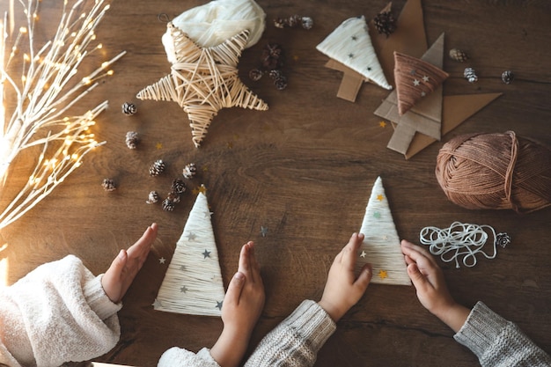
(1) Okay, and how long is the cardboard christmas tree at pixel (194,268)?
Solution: 180mm.
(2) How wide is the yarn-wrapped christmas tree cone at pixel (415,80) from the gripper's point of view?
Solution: 87mm.
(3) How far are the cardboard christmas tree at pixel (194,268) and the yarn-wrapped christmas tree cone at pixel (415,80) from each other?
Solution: 435mm.
